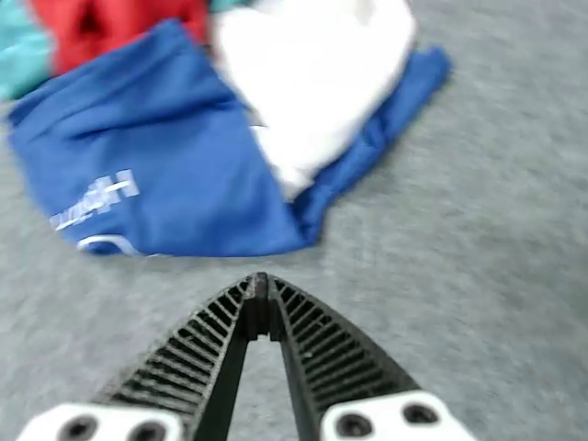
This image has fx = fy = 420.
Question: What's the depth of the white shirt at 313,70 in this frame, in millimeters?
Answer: 262 mm

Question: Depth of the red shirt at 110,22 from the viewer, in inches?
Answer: 10.5 in

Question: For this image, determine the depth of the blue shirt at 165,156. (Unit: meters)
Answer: 0.268 m

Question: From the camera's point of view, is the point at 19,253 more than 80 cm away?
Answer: no

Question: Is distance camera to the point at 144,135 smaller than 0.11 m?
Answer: no

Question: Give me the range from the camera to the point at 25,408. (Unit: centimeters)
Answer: 30.9 cm

